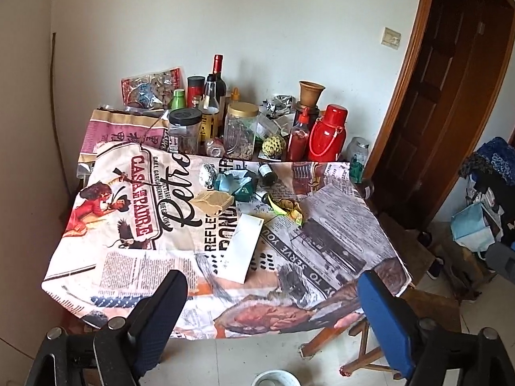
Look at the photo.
**If you average the pixel positions of the foil ball and the yellow-green wrapper, is the result to the right or left of the foil ball?**
right

**Would a gripper moving from the foil ball to the yellow-green wrapper need to go rightward in the frame?**
yes

